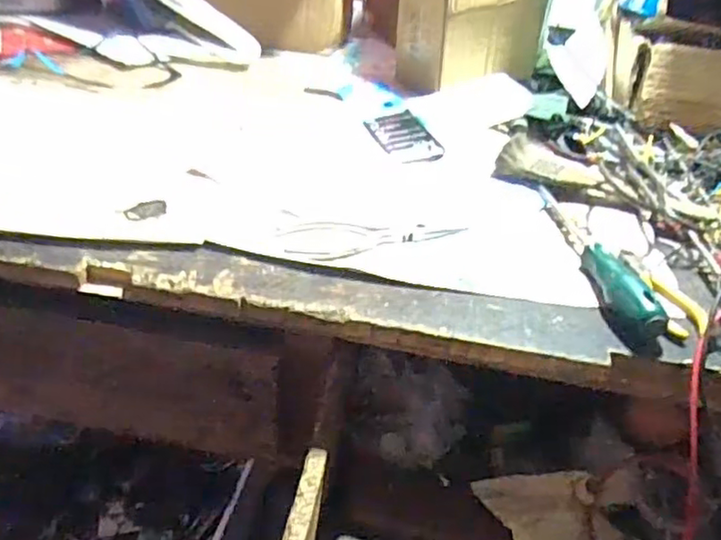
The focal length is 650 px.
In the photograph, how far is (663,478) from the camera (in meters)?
0.51

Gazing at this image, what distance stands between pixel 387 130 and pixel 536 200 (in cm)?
17.2

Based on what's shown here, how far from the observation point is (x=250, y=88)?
2.407ft

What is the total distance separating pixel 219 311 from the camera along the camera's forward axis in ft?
1.48

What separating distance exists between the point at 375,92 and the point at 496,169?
19.3 cm

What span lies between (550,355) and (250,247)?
0.23 m

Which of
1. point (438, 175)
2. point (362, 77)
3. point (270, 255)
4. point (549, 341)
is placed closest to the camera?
point (549, 341)

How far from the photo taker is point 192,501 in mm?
824

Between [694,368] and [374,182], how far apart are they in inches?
11.54

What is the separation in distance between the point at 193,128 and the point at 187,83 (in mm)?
115

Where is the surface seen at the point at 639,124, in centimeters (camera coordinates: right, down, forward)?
(29.7, -15.5, 69.3)

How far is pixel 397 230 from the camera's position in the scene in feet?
1.71

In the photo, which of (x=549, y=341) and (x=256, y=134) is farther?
(x=256, y=134)

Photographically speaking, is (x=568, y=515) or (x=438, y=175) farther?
(x=438, y=175)

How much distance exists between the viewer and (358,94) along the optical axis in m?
0.72

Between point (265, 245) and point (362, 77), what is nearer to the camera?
point (265, 245)

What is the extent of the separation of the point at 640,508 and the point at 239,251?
1.210ft

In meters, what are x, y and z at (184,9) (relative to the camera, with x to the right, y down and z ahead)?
(-0.204, -0.303, 0.757)

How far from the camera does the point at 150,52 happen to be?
76.1cm

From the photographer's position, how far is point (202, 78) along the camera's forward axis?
744mm

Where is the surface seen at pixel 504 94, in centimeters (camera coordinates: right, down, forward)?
(16.0, -19.5, 72.4)

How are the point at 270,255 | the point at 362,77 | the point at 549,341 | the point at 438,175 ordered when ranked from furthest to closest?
the point at 362,77 → the point at 438,175 → the point at 270,255 → the point at 549,341

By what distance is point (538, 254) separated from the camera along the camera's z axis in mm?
517
